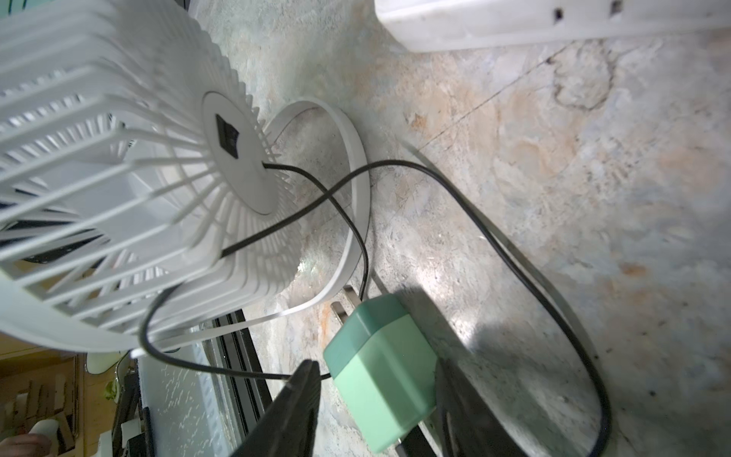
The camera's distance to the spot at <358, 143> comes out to 5.8 in.
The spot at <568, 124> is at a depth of 3.6 in.
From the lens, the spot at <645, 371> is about 3.1 in away.
